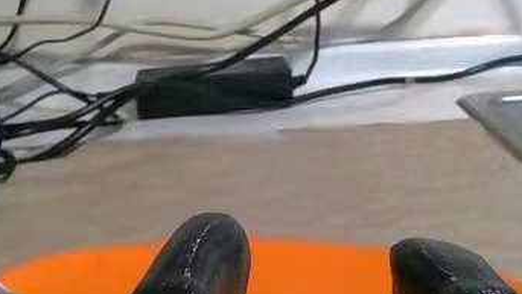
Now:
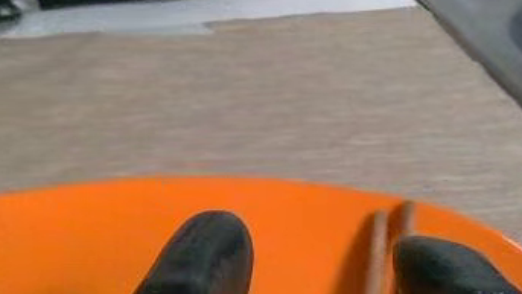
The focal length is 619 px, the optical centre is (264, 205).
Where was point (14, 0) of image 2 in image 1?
[117, 111]
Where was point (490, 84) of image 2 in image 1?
out of view
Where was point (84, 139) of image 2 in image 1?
[172, 215]
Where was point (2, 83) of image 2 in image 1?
[105, 173]
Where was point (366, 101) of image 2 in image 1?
[418, 192]
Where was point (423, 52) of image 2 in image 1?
[473, 155]
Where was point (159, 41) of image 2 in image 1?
[238, 144]
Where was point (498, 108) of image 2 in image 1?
out of view
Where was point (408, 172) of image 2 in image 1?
hidden
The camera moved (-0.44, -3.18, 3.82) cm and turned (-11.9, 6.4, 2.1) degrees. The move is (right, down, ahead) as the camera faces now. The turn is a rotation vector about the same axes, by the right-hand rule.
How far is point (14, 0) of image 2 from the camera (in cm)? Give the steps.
Match in image 1: (117, 111)
Lens distortion: small
Without the rotation = (117, 111) rotated by (11.9, -6.4, -2.1) degrees = (25, -25)
Shift in y = -25 - 0 = -25 px
Pixels from centre = -25 - 205 = -230 px
Depth = (focal length × move down - pixels from centre × move ahead) / shift = (619 × (-3.18) - (-230) × 3.82) / (-25) = (-1968.42 - (-878.6)) / (-25) = -1089.82 / (-25) = 43.6 cm
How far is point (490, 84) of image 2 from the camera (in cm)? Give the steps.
Match in image 1: out of view, so can't triangulate
Depth ≈ 33.2 cm
